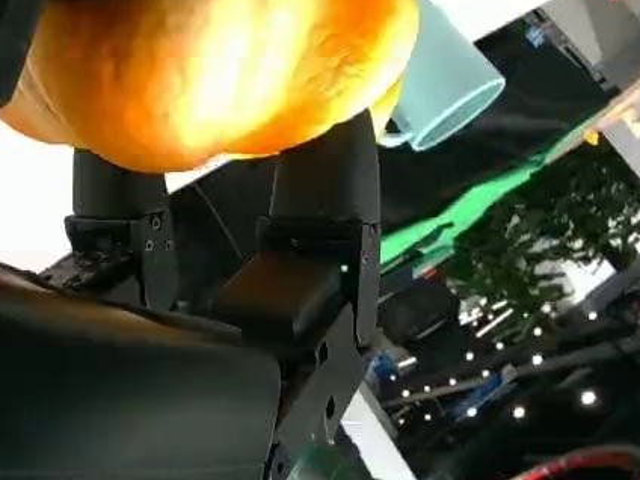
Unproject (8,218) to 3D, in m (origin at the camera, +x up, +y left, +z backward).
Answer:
(0.013, 0.192, -0.353)

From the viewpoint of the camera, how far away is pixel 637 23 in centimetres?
190.3

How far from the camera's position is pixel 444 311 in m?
3.42

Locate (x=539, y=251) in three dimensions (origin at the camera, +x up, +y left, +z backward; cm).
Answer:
(-7.2, -148.2, -408.8)

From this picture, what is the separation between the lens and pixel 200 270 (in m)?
0.81

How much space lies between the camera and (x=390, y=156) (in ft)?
3.05

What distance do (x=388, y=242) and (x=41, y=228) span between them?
0.62m

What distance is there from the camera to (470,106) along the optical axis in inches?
17.60

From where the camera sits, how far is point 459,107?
17.43 inches

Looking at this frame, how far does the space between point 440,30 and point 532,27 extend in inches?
29.24

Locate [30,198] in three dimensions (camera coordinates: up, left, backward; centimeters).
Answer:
(2.5, 17.6, -35.0)

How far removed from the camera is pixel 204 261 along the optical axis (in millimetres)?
822

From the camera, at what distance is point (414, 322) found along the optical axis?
11.234 ft

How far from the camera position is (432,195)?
0.94m
